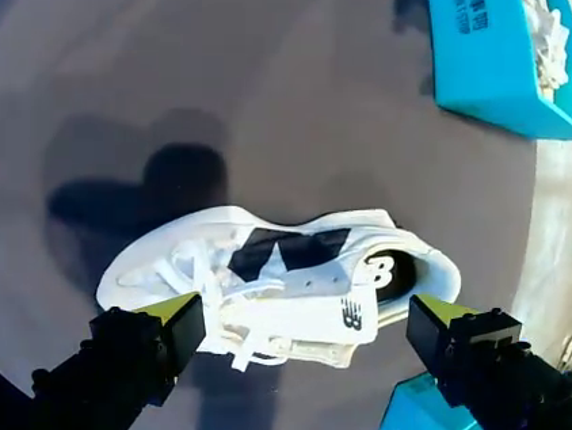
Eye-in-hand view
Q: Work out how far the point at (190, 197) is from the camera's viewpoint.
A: It's 233 mm away.
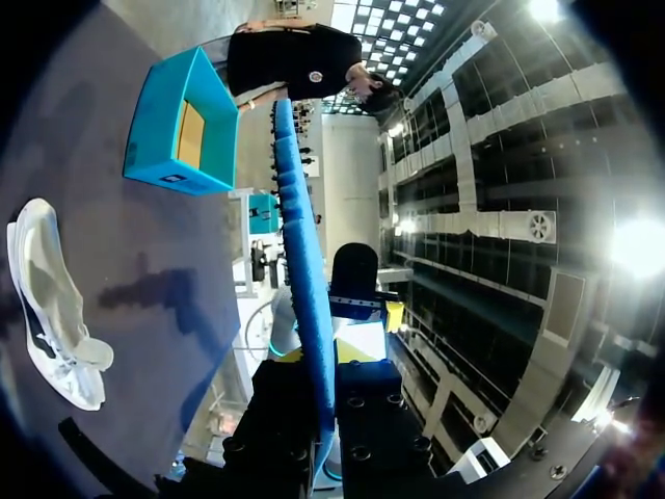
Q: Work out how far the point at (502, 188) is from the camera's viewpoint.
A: It's 3647 mm away.
